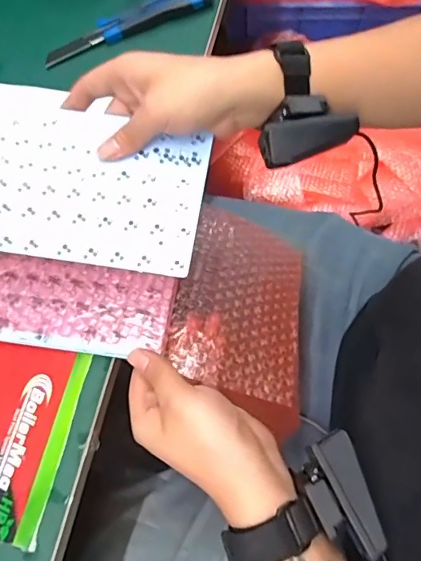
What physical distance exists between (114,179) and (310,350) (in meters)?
0.271

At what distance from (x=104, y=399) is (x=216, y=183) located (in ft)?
2.101

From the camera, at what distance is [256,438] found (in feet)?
1.124

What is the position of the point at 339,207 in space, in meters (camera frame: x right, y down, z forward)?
(0.258, -0.146, 0.937)

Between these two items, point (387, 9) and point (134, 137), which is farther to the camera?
point (387, 9)

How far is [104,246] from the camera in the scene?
33.5 centimetres

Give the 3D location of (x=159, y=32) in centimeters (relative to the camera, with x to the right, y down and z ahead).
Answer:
(-6.1, -29.3, 52.7)

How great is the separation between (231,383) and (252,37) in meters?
0.966

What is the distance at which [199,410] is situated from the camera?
0.328 m

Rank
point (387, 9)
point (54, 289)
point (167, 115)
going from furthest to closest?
point (387, 9)
point (54, 289)
point (167, 115)

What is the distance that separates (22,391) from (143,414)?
0.100 m

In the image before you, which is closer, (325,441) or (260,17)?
(325,441)

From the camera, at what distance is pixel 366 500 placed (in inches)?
12.80

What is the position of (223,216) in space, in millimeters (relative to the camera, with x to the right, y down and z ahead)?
(12, -61, 441)

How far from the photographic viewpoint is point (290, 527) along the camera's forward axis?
1.042ft

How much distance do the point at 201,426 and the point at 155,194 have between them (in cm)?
16.0

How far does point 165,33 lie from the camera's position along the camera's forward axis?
0.529m

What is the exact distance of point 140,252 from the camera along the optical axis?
333 millimetres

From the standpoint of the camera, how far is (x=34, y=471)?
1.202 feet

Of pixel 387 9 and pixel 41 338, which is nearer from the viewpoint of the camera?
pixel 41 338

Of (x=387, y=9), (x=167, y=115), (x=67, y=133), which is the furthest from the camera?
(x=387, y=9)

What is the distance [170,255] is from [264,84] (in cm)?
13.9

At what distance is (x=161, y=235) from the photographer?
1.101 ft
